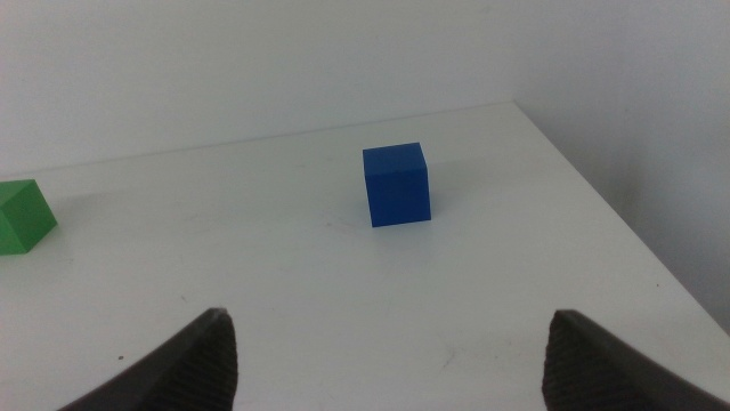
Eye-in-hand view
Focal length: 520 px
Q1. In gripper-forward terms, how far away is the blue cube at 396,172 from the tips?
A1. 11.4 in

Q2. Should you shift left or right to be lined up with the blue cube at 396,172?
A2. Right

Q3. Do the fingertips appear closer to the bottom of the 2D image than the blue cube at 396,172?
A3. Yes

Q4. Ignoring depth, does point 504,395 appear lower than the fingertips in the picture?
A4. Yes

